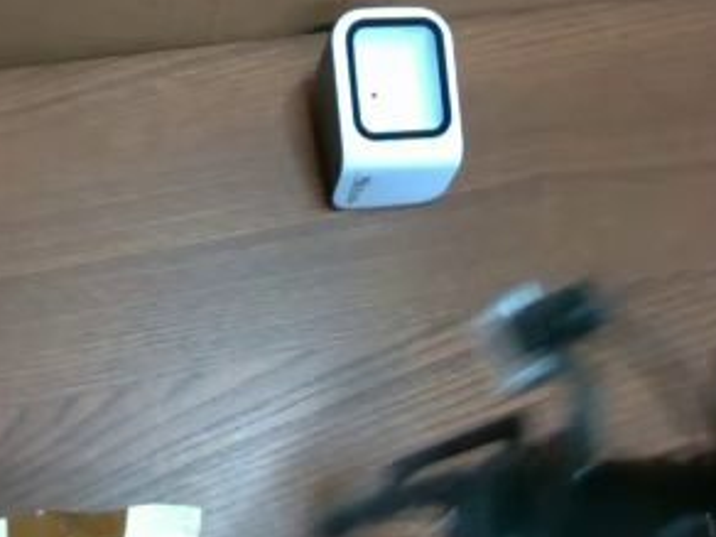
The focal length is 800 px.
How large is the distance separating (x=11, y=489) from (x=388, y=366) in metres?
0.27

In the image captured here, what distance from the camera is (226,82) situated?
0.62 m

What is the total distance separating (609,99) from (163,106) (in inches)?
14.99

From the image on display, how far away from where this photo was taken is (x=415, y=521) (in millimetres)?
535

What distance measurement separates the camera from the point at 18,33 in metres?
0.55

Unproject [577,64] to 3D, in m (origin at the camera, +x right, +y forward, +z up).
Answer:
(0.185, 0.722, 0.175)

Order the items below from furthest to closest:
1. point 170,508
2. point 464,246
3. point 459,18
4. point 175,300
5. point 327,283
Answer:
point 459,18, point 464,246, point 327,283, point 175,300, point 170,508

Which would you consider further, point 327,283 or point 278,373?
point 327,283

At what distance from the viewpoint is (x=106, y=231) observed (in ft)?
1.79

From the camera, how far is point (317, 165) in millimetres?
613

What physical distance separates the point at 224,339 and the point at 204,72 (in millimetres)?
217

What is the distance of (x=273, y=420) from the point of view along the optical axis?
532 mm

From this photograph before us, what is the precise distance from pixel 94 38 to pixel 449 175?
0.933ft

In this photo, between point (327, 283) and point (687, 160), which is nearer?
point (327, 283)

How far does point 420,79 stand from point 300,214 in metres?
0.13

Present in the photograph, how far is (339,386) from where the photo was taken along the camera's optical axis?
554 millimetres

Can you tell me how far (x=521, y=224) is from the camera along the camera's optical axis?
0.65 meters

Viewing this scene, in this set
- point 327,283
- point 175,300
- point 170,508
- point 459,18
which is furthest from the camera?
point 459,18

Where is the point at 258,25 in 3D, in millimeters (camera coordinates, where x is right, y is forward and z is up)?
(-81, 631, 193)

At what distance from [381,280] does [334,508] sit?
16.7cm

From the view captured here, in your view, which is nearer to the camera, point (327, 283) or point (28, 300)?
point (28, 300)

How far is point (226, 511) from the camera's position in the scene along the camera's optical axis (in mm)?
501

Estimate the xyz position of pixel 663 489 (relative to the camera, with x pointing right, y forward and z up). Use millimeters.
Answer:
(114, 318, -84)
